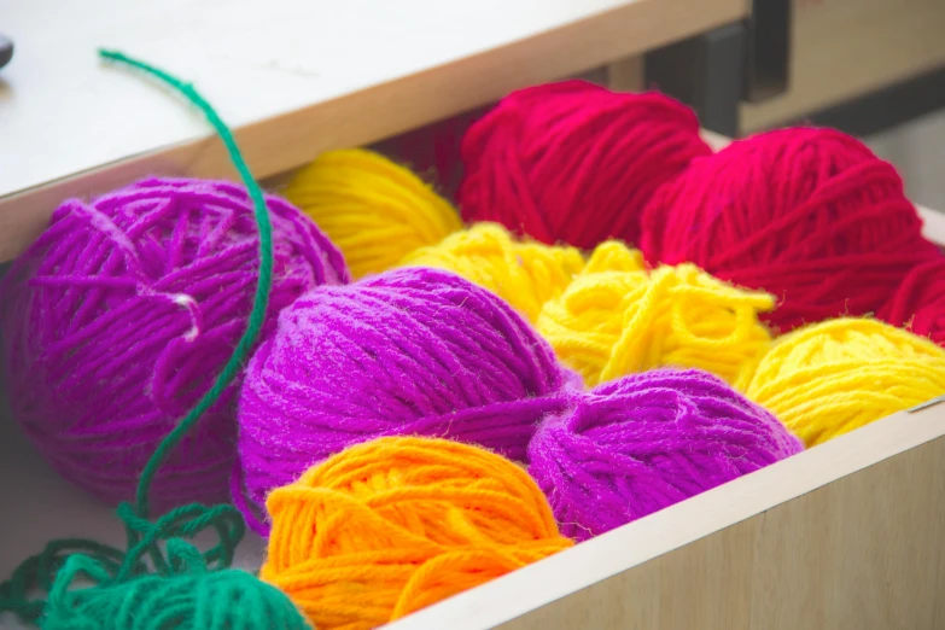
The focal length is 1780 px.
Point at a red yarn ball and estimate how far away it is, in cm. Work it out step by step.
Position in the image: (573, 161)
Opposite edges: (460, 185), (701, 139)
Apparent size = √((701 - 460)² + (185 - 139)²) = 245 px
Real size ≈ 8.5 cm
Distance = focal length · real size / apparent size = 1780 · 8.5 / 245 = 61.8 cm
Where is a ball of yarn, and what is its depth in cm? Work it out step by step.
Position in the image: (390, 377)
Opposite edges: (240, 410), (542, 340)
Apparent size = √((542 - 240)² + (410 - 340)²) = 310 px
Real size ≈ 8.7 cm
Distance = focal length · real size / apparent size = 1780 · 8.7 / 310 = 50.0 cm
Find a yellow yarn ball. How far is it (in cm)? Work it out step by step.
Position in the image: (653, 319)
Opposite edges: (542, 314), (766, 331)
Apparent size = √((766 - 542)² + (331 - 314)²) = 225 px
Real size ≈ 6.9 cm
Distance = focal length · real size / apparent size = 1780 · 6.9 / 225 = 54.6 cm
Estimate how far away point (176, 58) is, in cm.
64.1
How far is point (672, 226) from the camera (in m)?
0.584
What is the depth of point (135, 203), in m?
0.541
